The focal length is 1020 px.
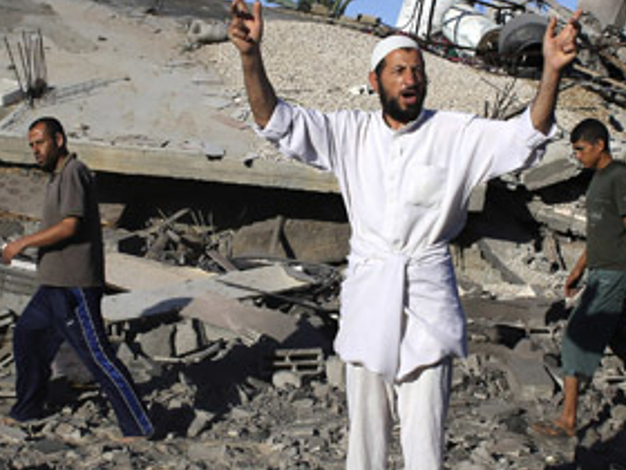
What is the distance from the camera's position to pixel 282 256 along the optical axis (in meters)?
8.97

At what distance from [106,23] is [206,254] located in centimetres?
434

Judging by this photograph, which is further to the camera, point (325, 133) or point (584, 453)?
point (584, 453)

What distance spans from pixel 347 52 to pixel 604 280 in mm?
7292

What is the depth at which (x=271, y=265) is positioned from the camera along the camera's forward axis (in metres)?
8.40

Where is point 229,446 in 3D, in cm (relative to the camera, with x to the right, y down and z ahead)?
(-44, 111, 549)

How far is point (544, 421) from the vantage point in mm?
5937

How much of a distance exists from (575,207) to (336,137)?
5932mm

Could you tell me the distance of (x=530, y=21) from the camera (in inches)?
456

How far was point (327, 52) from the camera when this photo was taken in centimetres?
1229

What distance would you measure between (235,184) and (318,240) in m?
0.91

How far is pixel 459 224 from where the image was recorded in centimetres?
367

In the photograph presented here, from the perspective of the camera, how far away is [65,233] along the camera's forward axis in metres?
5.17

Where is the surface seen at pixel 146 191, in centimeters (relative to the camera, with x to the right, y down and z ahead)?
(-153, -40, 940)

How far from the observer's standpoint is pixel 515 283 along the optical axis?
897cm

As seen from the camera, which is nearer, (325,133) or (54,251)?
(325,133)

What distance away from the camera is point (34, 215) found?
9267 millimetres

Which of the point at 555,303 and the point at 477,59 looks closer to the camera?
the point at 555,303

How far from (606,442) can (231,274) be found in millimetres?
3188

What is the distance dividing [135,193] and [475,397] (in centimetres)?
405

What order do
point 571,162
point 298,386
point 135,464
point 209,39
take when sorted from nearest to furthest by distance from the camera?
point 135,464 < point 298,386 < point 571,162 < point 209,39

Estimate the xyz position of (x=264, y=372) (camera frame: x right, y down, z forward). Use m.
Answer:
(-0.32, 0.91, 6.87)

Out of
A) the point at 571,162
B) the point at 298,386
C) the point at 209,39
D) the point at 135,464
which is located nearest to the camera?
the point at 135,464
